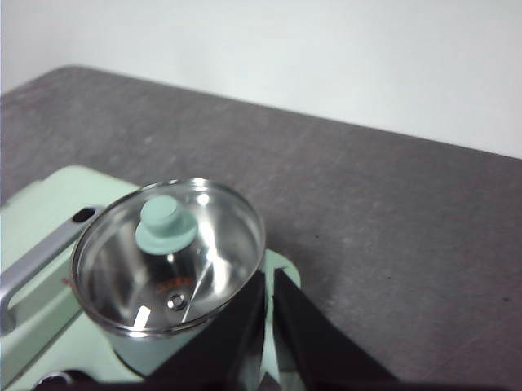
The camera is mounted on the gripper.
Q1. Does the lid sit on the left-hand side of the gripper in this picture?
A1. yep

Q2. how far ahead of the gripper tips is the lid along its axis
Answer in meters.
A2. Roughly 0.150 m ahead of the tips.

